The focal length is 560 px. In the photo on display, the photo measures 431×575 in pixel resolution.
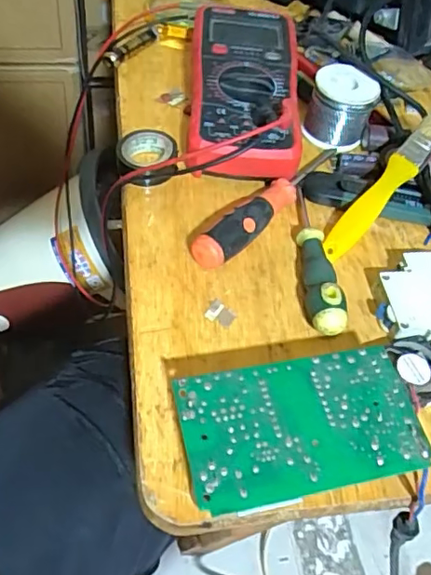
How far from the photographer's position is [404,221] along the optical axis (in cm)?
42.4

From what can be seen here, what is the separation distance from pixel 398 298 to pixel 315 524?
568 mm

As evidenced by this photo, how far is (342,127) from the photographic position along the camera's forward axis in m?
0.453

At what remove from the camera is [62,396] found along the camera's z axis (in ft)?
1.225

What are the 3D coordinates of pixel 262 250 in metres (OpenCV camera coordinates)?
(0.034, -0.026, 0.392)

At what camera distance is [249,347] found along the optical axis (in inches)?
13.67

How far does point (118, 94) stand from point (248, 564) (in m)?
0.636

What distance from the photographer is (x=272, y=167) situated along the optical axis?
414 millimetres

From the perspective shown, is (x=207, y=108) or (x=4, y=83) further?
(x=4, y=83)

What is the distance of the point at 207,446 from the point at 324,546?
0.622m

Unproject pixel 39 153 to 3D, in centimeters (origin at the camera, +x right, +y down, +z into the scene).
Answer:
(-25.3, -19.4, 79.2)

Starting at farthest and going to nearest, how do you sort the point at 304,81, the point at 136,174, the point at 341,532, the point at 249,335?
the point at 341,532
the point at 304,81
the point at 136,174
the point at 249,335

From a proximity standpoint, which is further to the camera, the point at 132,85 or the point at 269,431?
the point at 132,85

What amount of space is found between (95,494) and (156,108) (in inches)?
12.28

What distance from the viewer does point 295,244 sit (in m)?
0.401

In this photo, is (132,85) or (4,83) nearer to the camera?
(132,85)

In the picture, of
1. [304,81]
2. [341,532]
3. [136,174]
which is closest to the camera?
[136,174]

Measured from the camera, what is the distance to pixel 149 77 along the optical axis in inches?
19.81

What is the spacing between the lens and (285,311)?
366 millimetres

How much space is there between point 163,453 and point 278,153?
227 mm

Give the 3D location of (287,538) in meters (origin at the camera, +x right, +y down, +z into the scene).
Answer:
(0.100, 0.350, 0.801)

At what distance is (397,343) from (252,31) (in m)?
0.299

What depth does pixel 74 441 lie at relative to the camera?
355 mm
